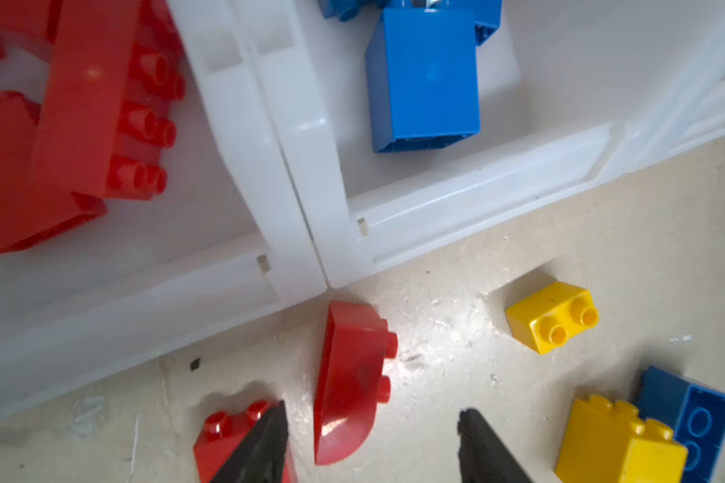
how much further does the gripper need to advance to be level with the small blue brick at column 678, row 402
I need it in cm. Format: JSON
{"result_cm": 4.5}
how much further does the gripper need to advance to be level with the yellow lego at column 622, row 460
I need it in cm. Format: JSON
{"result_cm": 2.5}
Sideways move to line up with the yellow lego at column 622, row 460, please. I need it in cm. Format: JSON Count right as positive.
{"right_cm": 10.6}
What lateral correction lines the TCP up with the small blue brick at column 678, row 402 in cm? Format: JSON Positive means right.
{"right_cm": 14.3}
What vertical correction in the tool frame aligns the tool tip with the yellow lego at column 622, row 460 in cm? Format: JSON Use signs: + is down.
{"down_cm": 5.5}
